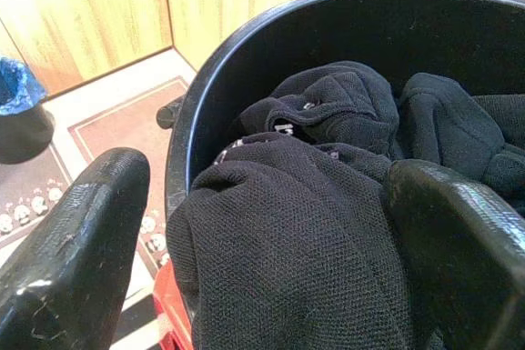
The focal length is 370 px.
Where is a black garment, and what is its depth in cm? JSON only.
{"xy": [287, 263], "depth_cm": 8.1}
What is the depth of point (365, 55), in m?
0.289
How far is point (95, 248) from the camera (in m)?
0.066
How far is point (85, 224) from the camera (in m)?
0.066
